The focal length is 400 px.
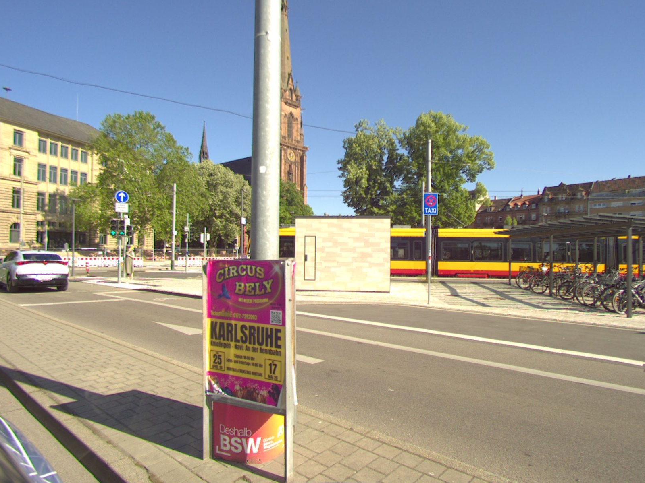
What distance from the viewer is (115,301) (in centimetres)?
1318

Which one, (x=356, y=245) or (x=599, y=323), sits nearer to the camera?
(x=599, y=323)

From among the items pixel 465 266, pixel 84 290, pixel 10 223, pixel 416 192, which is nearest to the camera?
pixel 84 290

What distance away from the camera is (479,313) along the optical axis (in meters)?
10.2

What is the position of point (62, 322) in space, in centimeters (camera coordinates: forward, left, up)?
(808, 511, -155)

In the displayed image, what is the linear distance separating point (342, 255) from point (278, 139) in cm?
1277

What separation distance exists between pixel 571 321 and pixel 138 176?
2191 inches

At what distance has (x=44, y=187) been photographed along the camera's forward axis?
208ft

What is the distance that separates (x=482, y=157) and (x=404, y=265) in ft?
108

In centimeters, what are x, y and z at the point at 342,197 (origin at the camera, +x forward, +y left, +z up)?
(5640, -278, 600)

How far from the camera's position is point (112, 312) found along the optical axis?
1035 cm

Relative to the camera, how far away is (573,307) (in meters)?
11.6

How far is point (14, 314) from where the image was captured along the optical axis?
29.5 ft

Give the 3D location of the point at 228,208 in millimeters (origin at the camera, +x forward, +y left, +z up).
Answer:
(65559, 15100, 5192)

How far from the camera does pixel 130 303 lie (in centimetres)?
1250

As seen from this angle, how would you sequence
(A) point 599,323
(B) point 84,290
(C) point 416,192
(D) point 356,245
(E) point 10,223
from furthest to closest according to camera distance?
1. (E) point 10,223
2. (C) point 416,192
3. (B) point 84,290
4. (D) point 356,245
5. (A) point 599,323

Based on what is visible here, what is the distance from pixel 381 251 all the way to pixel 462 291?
4.25 metres

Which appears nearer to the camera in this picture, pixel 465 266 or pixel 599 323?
pixel 599 323

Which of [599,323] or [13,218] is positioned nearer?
[599,323]

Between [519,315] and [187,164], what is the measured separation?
53.5 meters

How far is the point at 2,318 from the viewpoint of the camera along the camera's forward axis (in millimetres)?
8589

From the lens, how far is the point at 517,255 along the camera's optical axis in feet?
88.7

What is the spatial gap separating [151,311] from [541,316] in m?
9.83
